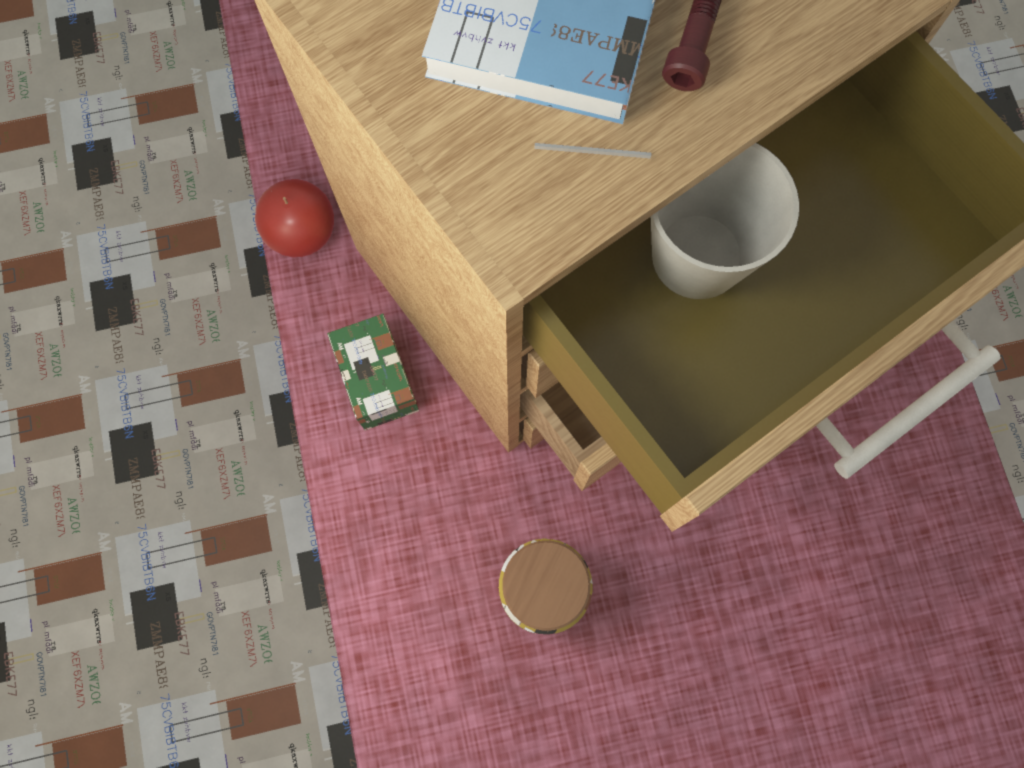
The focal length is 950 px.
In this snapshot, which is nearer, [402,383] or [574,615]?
[574,615]

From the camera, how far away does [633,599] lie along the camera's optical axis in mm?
890

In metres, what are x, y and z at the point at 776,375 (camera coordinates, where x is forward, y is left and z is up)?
(0.609, -0.169, 0.005)

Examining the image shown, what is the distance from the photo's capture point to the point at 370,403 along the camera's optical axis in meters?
0.88

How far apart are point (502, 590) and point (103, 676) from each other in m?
1.07

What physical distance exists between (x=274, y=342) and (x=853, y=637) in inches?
45.82

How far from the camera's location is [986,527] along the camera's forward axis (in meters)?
0.91

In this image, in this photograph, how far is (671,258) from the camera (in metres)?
0.56

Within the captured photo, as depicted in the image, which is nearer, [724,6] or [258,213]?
[724,6]

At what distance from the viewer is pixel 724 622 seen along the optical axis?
0.89 meters

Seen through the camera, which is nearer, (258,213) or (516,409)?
(516,409)

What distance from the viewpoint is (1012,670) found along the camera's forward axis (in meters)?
0.87

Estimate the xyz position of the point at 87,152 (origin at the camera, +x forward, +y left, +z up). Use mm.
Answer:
(1814, 810, 442)

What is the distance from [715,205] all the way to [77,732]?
1433mm

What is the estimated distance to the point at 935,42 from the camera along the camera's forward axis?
1.87 metres

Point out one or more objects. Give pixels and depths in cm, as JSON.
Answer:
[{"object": "box", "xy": [372, 372], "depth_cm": 88.9}]

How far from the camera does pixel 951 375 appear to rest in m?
0.56

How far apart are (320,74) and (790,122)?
319mm
